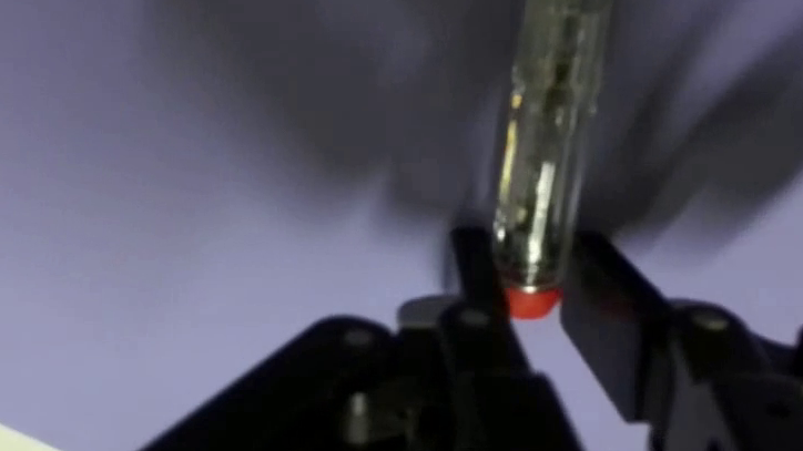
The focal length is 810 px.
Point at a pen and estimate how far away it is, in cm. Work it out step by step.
Pixel: (547, 157)
Edges: (518, 47), (603, 61)
Apparent size = √((603 - 518)² + (61 - 47)²) = 86 px
Actual size ≈ 1.5 cm
Depth = focal length × actual size / apparent size = 810 × 1.5 / 86 = 14.1 cm
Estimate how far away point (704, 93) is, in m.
0.156
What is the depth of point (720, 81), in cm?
15.4
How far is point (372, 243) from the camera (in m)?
0.176
